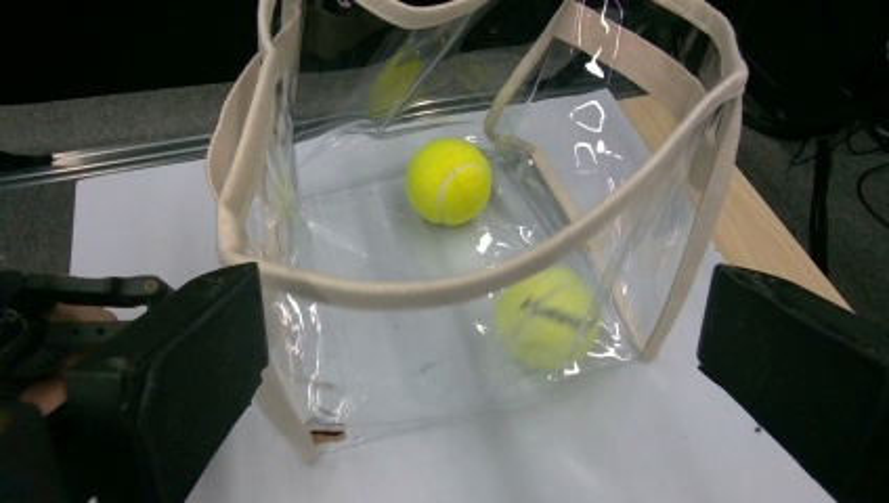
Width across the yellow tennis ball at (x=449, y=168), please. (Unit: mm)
Something like 65 mm.
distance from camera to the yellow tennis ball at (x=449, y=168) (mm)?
It's about 332 mm away.
